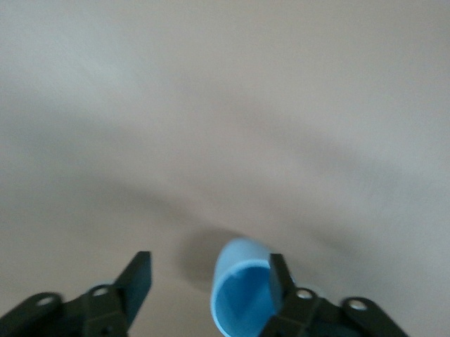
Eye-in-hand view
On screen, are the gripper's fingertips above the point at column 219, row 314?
yes
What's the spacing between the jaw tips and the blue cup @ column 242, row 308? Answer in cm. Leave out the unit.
14.7
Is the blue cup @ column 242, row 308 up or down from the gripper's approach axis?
down
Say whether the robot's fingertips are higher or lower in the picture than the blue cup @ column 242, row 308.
higher
